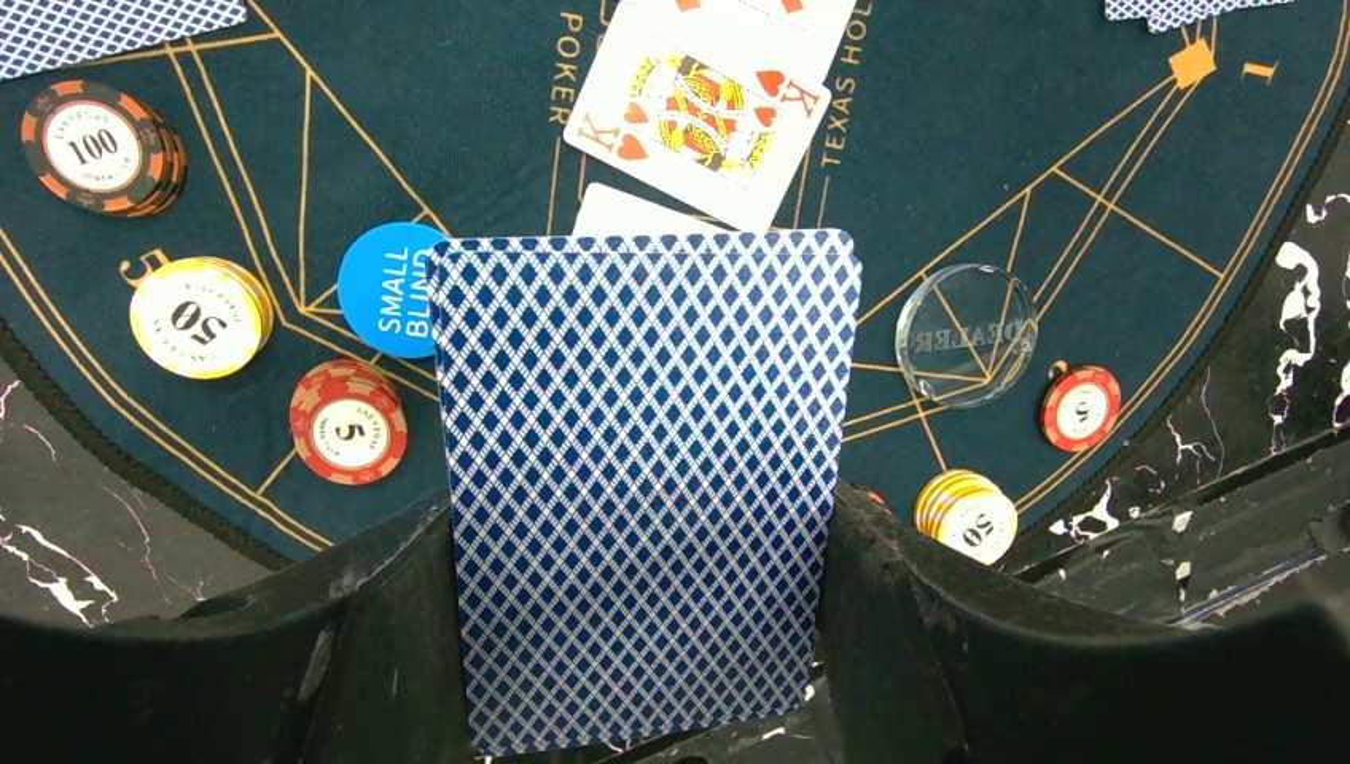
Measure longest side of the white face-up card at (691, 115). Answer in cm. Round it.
9 cm
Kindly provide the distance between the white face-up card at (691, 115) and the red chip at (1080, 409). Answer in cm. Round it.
22 cm
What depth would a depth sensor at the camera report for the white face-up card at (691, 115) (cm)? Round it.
26 cm
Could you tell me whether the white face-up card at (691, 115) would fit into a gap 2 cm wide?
Nope
